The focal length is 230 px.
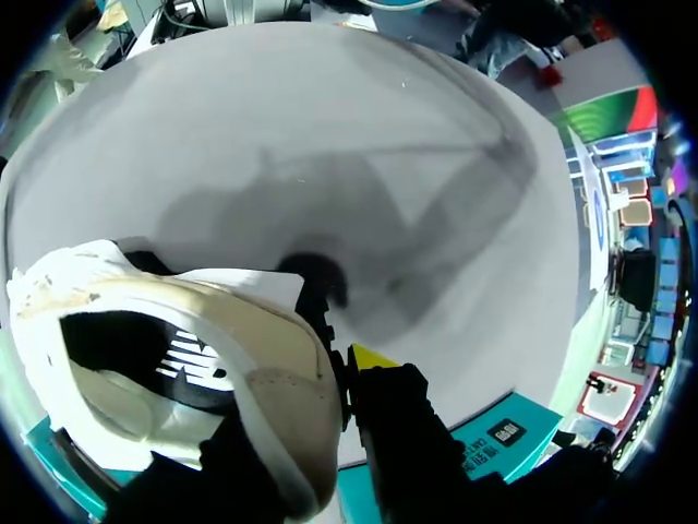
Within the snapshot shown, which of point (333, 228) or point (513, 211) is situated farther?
point (513, 211)

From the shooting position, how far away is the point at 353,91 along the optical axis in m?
0.210

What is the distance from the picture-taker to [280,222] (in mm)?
198

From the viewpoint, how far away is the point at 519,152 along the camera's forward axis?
293 millimetres

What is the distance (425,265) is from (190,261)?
9.26 inches

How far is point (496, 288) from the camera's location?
0.273m

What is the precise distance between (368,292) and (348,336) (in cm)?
4.8

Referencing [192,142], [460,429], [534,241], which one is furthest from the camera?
[534,241]

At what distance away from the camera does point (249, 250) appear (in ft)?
0.628

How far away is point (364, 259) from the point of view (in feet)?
0.719

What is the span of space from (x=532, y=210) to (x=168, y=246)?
0.526 m

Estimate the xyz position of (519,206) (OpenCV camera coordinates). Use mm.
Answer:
(292, -89, 288)

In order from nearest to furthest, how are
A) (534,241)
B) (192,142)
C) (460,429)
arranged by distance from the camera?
(192,142)
(460,429)
(534,241)

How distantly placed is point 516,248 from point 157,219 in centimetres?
46.4

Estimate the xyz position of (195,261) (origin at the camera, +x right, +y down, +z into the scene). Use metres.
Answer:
(-0.131, 0.000, 0.178)

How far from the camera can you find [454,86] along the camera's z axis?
25.0 centimetres

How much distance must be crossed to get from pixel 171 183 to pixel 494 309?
0.421m

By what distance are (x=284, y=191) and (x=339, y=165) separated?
0.060 metres

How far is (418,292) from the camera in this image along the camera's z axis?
236 mm

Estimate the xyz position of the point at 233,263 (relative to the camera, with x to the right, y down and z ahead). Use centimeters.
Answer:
(-9.5, 0.2, 18.8)

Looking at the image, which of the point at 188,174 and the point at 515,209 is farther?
the point at 515,209

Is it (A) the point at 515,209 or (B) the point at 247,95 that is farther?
(A) the point at 515,209

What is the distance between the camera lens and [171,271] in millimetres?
171
